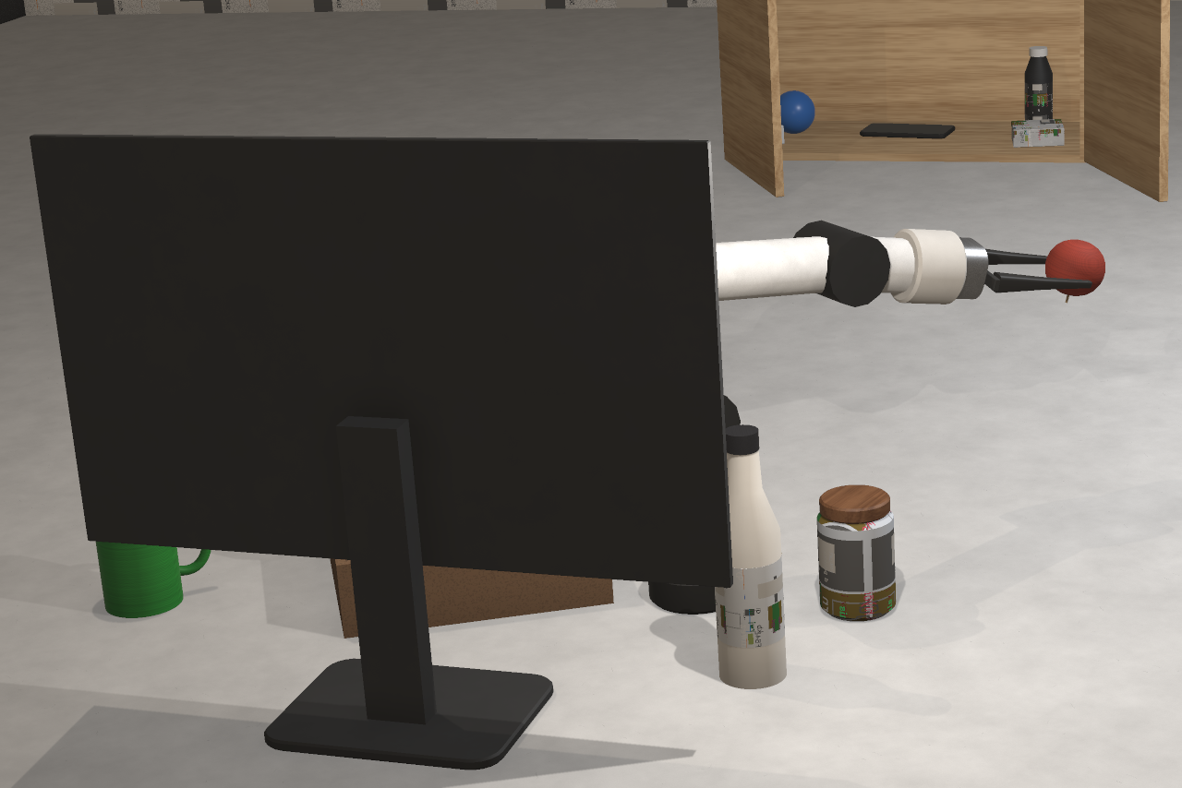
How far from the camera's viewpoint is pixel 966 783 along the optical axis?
1890 mm

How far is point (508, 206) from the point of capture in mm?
1877

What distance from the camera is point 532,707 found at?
2050mm

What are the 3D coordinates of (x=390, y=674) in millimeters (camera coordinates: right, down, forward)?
(-172, 241, 2027)

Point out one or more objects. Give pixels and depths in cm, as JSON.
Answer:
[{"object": "monitor", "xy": [396, 382], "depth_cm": 196.2}]

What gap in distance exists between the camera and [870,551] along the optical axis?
7.120ft

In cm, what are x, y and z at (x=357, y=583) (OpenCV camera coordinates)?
(-19.8, 16.1, 200.7)

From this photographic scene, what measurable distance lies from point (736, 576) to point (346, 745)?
363 mm

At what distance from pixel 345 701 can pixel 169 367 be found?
0.333 meters

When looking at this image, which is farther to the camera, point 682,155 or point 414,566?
point 414,566

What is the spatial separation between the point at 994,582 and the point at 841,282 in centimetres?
32.2

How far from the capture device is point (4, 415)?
2.951 metres

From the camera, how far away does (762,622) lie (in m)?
2.059

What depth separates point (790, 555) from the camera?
2.357 m

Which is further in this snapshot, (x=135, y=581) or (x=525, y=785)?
(x=135, y=581)

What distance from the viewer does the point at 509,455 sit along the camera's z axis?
195.0cm

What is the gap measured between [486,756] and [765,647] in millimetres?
272

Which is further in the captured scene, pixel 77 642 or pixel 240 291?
pixel 77 642
